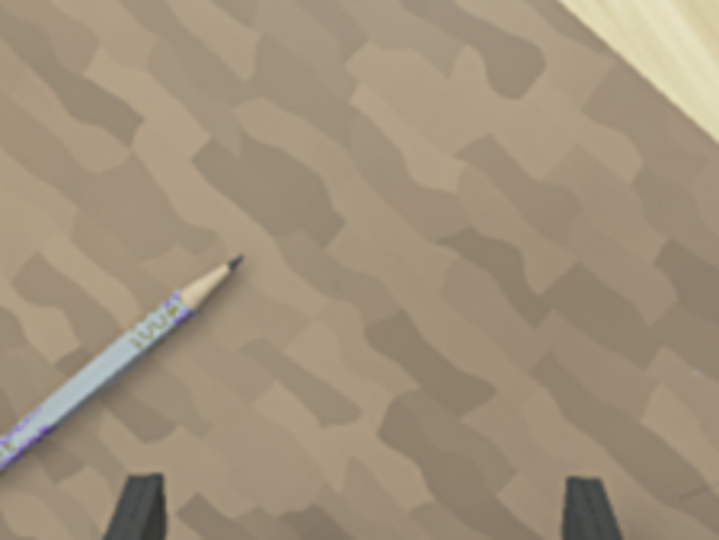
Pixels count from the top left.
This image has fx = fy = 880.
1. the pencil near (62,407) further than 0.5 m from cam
no
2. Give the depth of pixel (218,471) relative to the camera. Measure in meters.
The depth is 0.219 m.
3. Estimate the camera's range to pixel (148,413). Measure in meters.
0.219 m.
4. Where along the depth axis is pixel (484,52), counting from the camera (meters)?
0.181 m or so.
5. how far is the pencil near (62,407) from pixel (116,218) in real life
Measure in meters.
Roughly 0.047 m.
